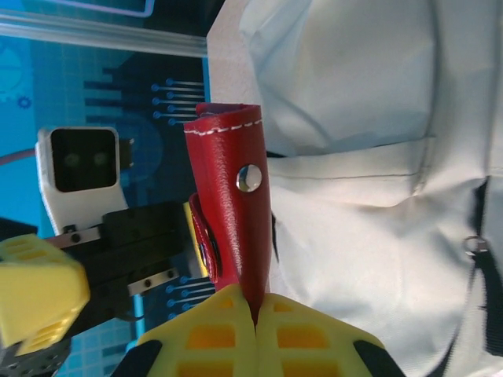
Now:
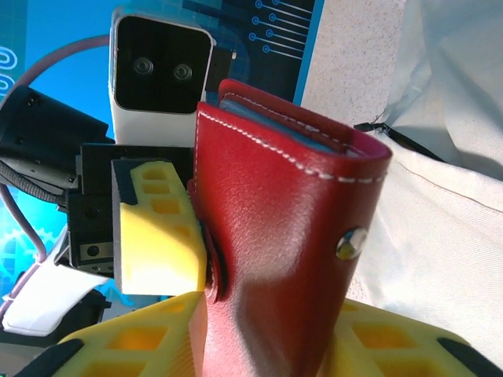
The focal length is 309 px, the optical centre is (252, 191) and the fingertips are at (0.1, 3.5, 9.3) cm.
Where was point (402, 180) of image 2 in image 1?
[284, 188]
